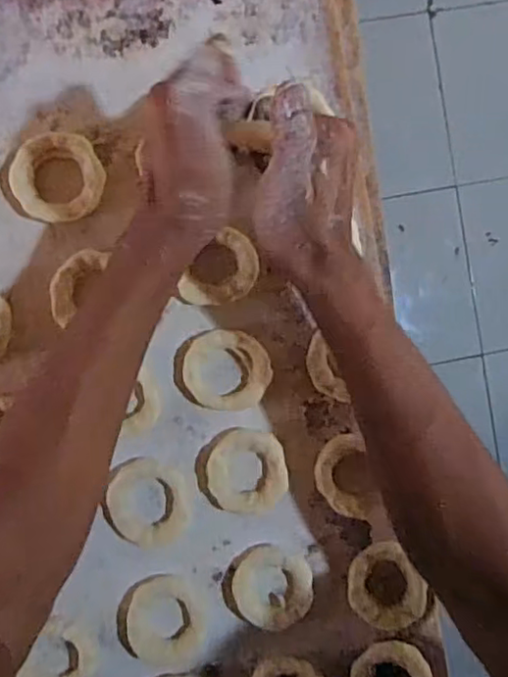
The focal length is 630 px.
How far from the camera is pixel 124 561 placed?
477 mm

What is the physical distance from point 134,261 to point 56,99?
6.64 inches

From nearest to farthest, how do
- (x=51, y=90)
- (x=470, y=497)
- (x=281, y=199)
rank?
(x=281, y=199), (x=470, y=497), (x=51, y=90)

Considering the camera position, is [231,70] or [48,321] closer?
[231,70]

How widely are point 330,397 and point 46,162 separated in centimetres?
26.1

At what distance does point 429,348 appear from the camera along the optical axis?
1.480m

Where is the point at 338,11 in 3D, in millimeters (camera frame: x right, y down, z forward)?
(63, -243, 466)

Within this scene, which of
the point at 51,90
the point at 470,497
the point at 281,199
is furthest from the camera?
the point at 51,90

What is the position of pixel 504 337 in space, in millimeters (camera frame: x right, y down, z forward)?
(590, -2, 1483)

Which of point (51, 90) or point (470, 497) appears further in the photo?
point (51, 90)

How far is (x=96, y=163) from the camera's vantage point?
441mm

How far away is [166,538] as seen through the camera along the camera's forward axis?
464 millimetres

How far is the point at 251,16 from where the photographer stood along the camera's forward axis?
453 mm

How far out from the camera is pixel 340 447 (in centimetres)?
46.5

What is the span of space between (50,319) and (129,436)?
0.101m

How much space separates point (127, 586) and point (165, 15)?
0.421m

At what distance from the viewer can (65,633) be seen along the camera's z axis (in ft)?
1.525

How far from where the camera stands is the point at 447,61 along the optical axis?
1425mm

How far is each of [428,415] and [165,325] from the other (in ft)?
0.644

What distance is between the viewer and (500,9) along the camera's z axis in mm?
1424

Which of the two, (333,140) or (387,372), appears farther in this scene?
(387,372)

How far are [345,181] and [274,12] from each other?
18.0cm

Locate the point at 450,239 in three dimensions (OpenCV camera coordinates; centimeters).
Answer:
(44.8, -22.6, 143.4)
